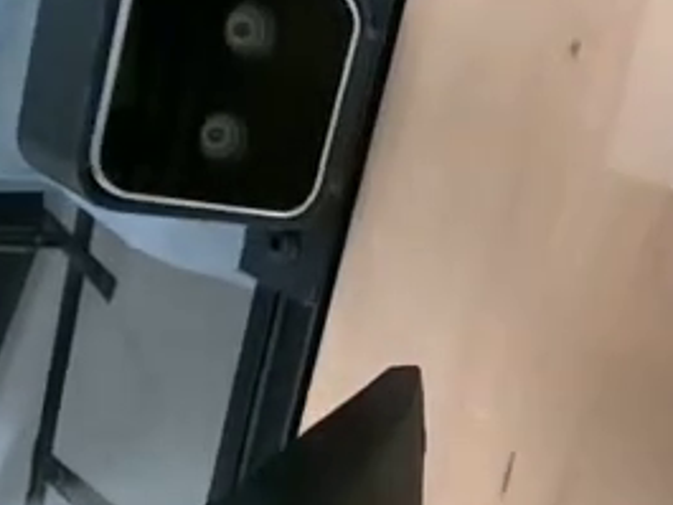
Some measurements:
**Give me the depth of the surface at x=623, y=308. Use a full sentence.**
The z-distance from the camera to the surface at x=623, y=308 is 12.6 centimeters.

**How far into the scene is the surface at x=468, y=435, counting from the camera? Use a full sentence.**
Looking through the camera, the surface at x=468, y=435 is about 14.8 centimeters away.

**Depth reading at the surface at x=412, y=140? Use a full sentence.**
In this image, the depth of the surface at x=412, y=140 is roughly 15.9 centimeters.

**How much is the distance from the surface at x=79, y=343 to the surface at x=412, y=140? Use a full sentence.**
Measured in 3D, the distance from the surface at x=79, y=343 to the surface at x=412, y=140 is 202.3 centimeters.

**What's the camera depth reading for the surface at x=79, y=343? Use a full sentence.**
The z-distance from the camera to the surface at x=79, y=343 is 207.8 centimeters.

